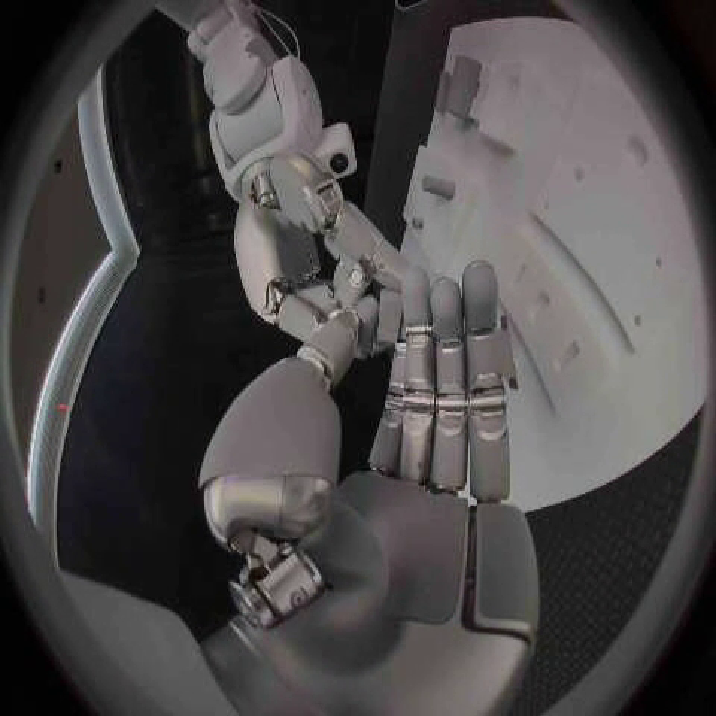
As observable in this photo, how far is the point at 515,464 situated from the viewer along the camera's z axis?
5.92 inches

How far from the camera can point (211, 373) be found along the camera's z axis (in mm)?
736

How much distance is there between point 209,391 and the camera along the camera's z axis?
695 millimetres

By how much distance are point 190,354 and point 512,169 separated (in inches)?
45.04

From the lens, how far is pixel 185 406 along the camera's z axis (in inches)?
25.19

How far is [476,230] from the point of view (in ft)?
0.562

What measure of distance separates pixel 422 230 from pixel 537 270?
0.589 feet

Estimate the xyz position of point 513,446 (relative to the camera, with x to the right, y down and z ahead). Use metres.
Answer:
(0.144, 0.067, 0.153)

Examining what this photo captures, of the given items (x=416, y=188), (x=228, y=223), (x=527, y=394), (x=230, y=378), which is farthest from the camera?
(x=228, y=223)

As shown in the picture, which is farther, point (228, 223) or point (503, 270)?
point (228, 223)

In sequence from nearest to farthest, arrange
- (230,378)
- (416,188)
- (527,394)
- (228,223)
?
(527,394), (416,188), (230,378), (228,223)

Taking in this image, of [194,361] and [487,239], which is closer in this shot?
[487,239]

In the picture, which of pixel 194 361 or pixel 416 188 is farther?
pixel 194 361

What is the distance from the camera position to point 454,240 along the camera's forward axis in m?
0.203

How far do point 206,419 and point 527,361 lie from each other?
35.41 inches

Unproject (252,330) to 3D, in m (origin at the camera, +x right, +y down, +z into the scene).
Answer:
(-0.506, -0.105, 0.875)

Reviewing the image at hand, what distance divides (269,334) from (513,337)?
91.2 cm

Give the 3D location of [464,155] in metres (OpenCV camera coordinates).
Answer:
(0.116, -0.182, 0.168)

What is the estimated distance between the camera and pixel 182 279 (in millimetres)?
1002

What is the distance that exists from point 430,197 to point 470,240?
91 mm

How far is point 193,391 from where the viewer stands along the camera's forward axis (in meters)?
0.679

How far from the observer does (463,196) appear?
6.96 inches
